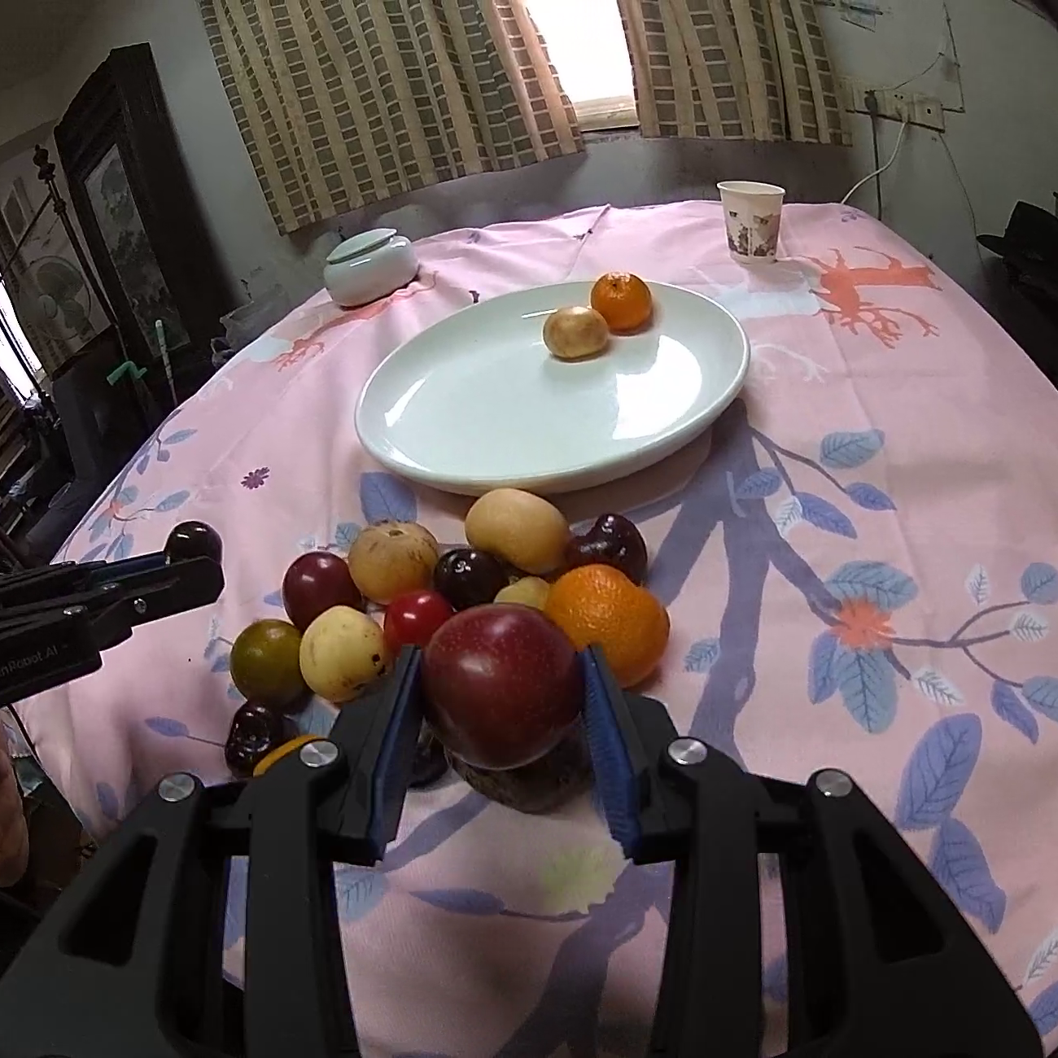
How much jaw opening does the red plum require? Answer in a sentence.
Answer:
It's about 36 mm across.
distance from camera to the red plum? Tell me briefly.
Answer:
About 101 mm from the camera.
